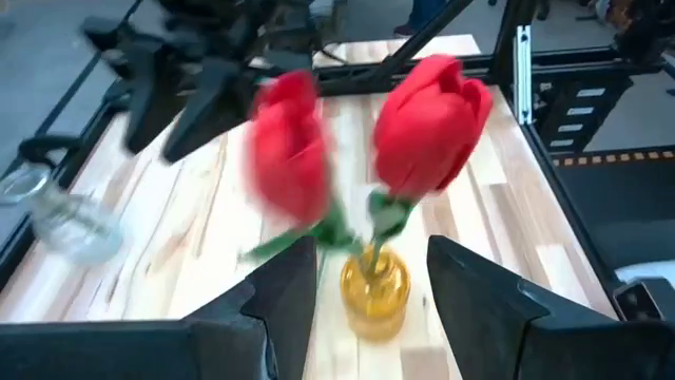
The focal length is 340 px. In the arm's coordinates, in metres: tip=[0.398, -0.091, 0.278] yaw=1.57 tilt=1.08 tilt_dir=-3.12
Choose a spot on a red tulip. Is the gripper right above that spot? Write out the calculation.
Red tulip: pixel (287, 144)
Where the gripper would land: below the picture
Error right in the picture ≈ -0.026 m
Error up in the picture ≈ 0.027 m
Picture right, in the arm's axes = (cos(yaw), sin(yaw)) = (cos(1.57), sin(1.57)) = (0.001, 1.000)
Picture up, in the arm's axes = (-sin(yaw), cos(yaw)) = (-1.000, 0.001)
Move = error right * picture right + error up * picture up = -0.026 * (0.001, 1.000) + 0.027 * (-1.000, 0.001) = (-0.027, -0.026) m
Target = tip + move = (0.398, -0.091) + (-0.027, -0.026) = (0.371, -0.117) m
Length of the move = sqrt((-0.027)^2 + (-0.026)^2) = 0.037 m
Lined up (within 0.02 m)? 0.037 >= 0.02, so no
